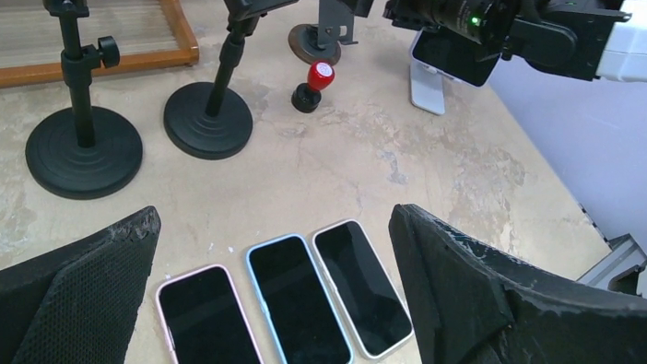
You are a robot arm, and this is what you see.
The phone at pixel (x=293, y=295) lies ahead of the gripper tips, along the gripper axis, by 9 cm.
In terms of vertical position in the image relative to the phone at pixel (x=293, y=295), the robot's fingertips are further up.
